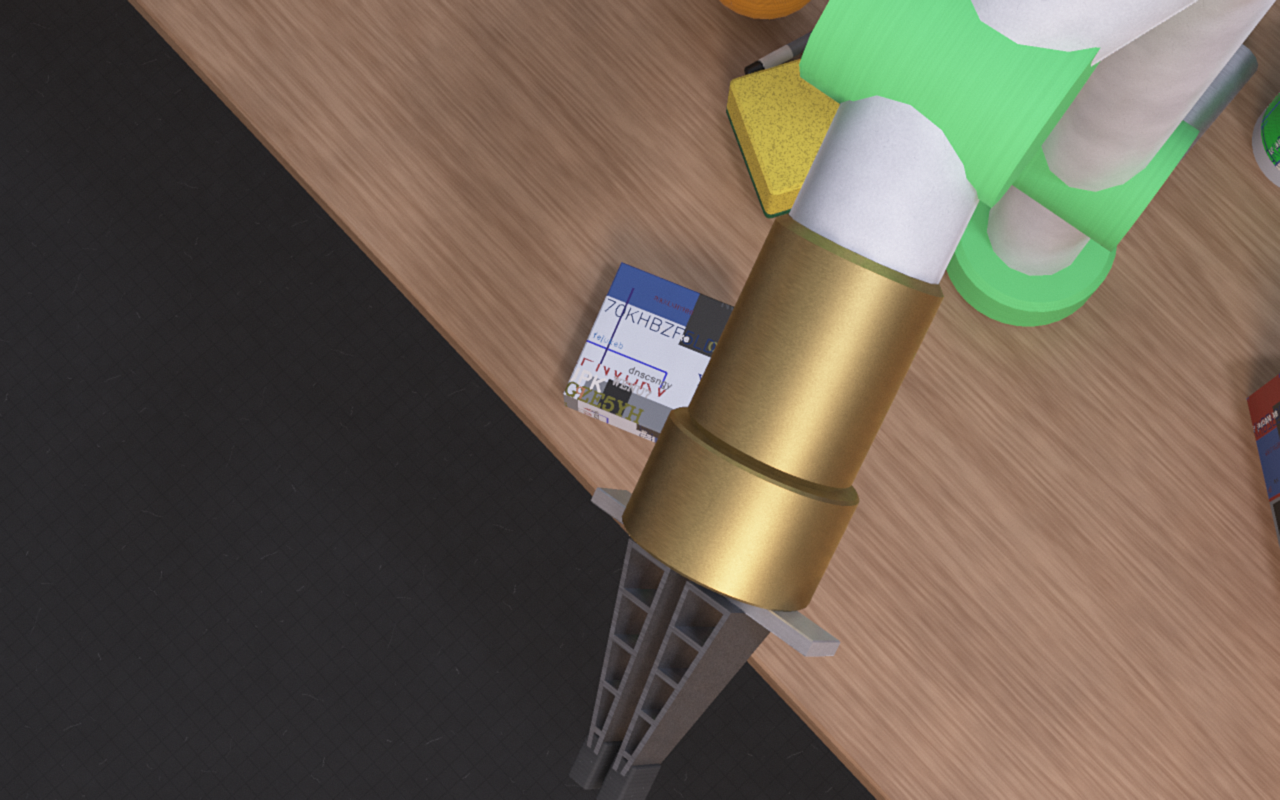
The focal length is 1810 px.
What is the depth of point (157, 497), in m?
1.94
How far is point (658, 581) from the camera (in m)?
0.63
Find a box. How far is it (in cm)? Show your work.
Pixel: (645, 352)
Edges: (615, 426), (677, 284)
Apparent size = sqrt((677 - 615)**2 + (426 - 284)**2) = 155 px
True size ~ 8.5 cm
Distance from the camera = focal length * true size / apparent size = 1810 * 8.5 / 155 = 99.3 cm
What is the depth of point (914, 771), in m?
0.94
